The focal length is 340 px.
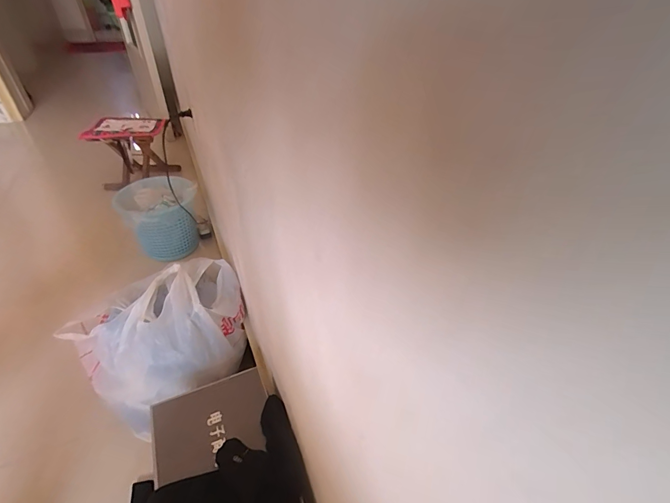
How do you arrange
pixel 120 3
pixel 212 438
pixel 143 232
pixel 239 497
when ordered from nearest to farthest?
pixel 239 497 < pixel 212 438 < pixel 143 232 < pixel 120 3

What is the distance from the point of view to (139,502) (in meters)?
0.686

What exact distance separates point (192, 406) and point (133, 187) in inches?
35.03

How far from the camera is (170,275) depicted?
85.2cm

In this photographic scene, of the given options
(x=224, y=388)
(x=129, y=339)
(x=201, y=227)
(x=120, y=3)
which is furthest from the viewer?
(x=120, y=3)

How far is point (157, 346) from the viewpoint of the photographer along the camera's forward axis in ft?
2.317

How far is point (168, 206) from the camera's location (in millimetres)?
1097

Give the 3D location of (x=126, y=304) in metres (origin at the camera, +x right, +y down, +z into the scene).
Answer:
(-0.503, 0.128, 0.832)

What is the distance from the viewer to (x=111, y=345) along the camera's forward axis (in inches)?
29.76

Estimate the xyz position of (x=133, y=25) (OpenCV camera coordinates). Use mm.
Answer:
(-1009, -1131, 1742)

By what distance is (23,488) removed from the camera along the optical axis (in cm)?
78.4

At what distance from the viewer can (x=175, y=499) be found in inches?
20.61

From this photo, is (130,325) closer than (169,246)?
Yes

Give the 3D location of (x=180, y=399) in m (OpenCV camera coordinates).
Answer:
(-0.273, 0.263, 0.611)

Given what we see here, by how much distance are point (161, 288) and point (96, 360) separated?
199 millimetres

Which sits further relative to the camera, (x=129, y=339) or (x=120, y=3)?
(x=120, y=3)

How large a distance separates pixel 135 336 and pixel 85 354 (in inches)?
7.40

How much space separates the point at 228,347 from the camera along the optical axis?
785 millimetres

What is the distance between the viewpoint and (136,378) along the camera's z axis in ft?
2.371

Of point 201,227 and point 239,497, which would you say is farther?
point 201,227

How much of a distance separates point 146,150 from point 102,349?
3.727 feet

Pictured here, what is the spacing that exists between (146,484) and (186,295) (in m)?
0.386

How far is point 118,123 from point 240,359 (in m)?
1.342
